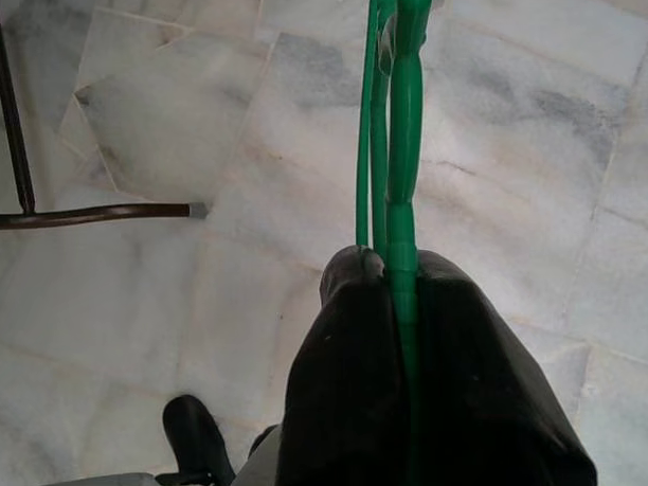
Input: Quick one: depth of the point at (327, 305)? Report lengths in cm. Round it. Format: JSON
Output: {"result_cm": 7}
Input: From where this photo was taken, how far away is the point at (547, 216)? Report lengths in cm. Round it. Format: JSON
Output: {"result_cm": 62}
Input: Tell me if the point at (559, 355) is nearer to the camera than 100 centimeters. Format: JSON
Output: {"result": true}
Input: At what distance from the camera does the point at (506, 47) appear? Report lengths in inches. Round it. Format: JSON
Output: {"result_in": 26}
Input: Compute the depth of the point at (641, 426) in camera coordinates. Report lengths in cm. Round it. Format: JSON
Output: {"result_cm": 57}
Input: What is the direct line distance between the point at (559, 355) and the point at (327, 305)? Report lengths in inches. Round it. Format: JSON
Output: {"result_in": 25}
